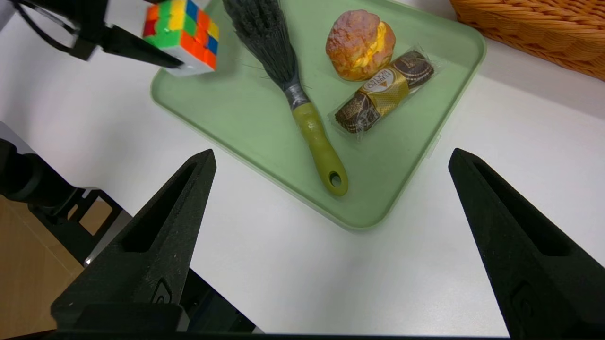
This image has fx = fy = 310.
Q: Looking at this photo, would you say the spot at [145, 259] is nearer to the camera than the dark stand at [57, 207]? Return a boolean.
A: true
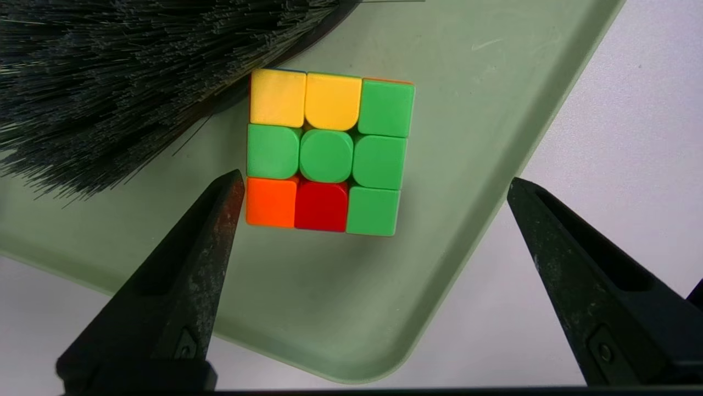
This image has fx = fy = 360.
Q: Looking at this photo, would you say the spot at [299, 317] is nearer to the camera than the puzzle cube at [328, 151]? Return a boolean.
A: false
